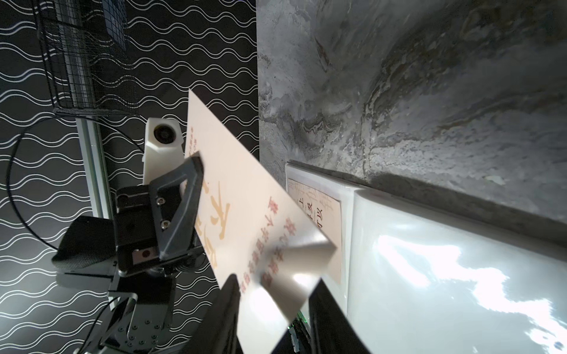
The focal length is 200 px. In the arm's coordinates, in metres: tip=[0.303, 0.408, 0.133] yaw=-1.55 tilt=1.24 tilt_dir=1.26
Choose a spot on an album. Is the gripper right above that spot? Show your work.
Album: pixel (429, 275)
Where the gripper would land: (276, 286)
Gap right in the picture ≈ 0.005 m
Gap up in the picture ≈ -0.015 m (measured parallel to the ground, though from here the point appears above the landing spot)
Picture right, in the arm's axes = (cos(yaw), sin(yaw)) = (cos(-1.55), sin(-1.55)) = (0.021, -1.000)
Picture up, in the arm's axes = (-sin(yaw), cos(yaw)) = (1.000, 0.021)
Move = gap right × picture right + gap up × picture up = 0.005 × (0.021, -1.000) + (-0.015) × (1.000, 0.021) = (-0.015, -0.005) m
Target = tip + move = (0.303, 0.408) + (-0.015, -0.005) = (0.288, 0.403) m
Length of the move = √((-0.015)² + (-0.005)²) = 0.016 m
Lined up (within 0.02 m)? 0.016 < 0.02, so yes
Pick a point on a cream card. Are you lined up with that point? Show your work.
Cream card: pixel (245, 199)
Where the gripper would land: (276, 286)
Gap right in the picture ≈ -0.016 m
Gap up in the picture ≈ 0.036 m
Picture right, in the arm's axes = (cos(yaw), sin(yaw)) = (cos(-1.55), sin(-1.55)) = (0.021, -1.000)
Picture up, in the arm's axes = (-sin(yaw), cos(yaw)) = (1.000, 0.021)
Move = gap right × picture right + gap up × picture up = -0.016 × (0.021, -1.000) + 0.036 × (1.000, 0.021) = (0.036, 0.017) m
Target = tip + move = (0.303, 0.408) + (0.036, 0.017) = (0.339, 0.425) m
Length of the move = √(0.036² + 0.017²) = 0.040 m
Lined up (within 0.02 m)? 0.040 ≥ 0.02, so no
